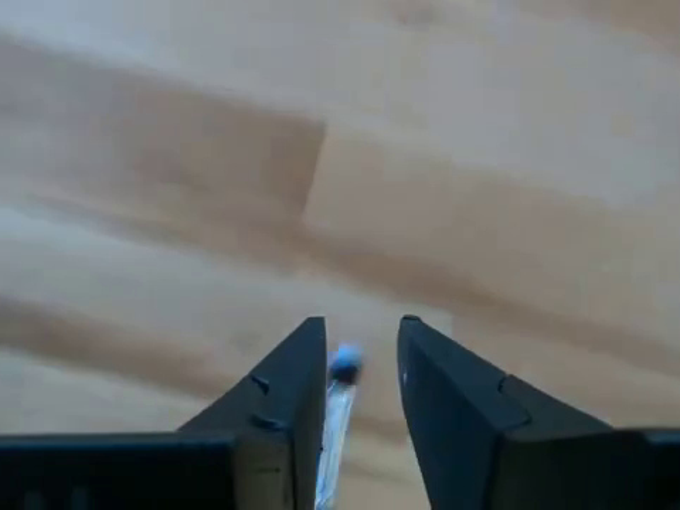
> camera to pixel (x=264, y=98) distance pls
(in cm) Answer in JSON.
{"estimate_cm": 12.2}
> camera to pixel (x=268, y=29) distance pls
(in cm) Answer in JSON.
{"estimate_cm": 11.9}
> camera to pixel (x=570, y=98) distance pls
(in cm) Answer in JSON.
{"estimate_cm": 12.9}
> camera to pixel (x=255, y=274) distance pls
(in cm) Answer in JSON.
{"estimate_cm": 13.1}
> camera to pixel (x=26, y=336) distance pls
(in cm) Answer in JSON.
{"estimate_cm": 12.8}
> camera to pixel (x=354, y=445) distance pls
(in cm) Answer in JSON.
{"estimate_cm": 14.3}
